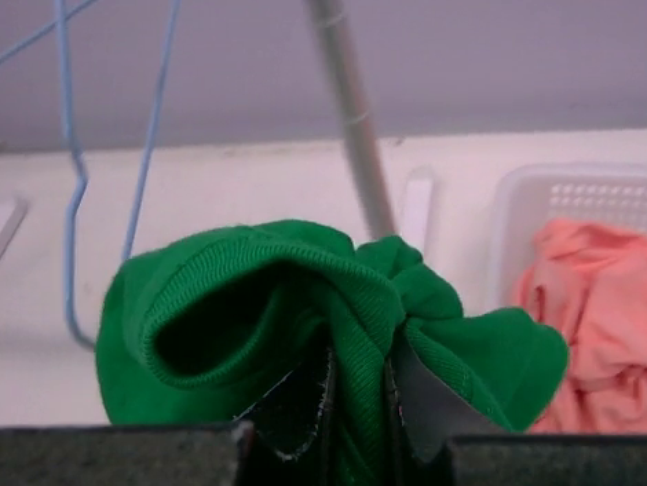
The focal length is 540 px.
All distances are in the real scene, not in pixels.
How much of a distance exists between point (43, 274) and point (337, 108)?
0.502m

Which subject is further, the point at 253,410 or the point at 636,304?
the point at 636,304

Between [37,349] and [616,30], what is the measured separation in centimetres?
73.0

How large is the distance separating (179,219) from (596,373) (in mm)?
510

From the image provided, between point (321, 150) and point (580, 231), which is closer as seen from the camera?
point (580, 231)

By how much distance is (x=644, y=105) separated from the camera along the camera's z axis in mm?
645

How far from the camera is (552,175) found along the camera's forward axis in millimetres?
483

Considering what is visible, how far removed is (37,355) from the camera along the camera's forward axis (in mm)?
607

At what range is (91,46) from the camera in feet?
2.353

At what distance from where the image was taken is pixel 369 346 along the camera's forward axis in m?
0.111

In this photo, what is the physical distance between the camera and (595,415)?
38.0 centimetres

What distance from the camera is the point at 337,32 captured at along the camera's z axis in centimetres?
30.2

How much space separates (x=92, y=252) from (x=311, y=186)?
0.925ft

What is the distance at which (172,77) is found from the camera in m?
0.736

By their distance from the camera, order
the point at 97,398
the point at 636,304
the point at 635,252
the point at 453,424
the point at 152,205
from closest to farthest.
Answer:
1. the point at 453,424
2. the point at 636,304
3. the point at 635,252
4. the point at 97,398
5. the point at 152,205

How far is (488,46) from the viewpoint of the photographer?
623 mm

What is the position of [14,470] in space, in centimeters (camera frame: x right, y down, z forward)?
(-1.9, 1.4, 3.4)

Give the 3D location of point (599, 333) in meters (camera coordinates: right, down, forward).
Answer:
(0.209, 0.069, 0.391)

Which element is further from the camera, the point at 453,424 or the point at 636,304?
the point at 636,304

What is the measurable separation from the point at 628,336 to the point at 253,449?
412 mm

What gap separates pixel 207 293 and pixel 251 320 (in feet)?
0.052

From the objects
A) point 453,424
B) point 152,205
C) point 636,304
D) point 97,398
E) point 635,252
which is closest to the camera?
point 453,424

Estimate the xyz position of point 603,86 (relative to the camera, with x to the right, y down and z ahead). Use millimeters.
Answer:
(341, -192, 636)
